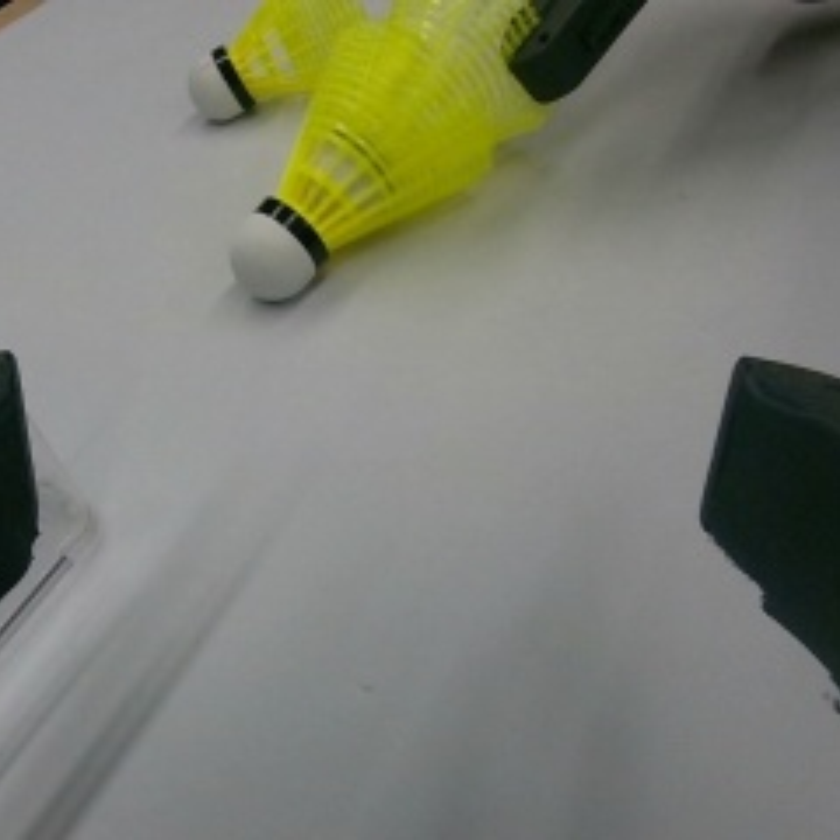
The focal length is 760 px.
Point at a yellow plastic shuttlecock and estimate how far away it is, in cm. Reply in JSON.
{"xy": [421, 103], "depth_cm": 22.2}
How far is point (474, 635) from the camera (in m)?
0.15
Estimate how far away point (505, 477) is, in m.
0.18
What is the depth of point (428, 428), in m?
0.19
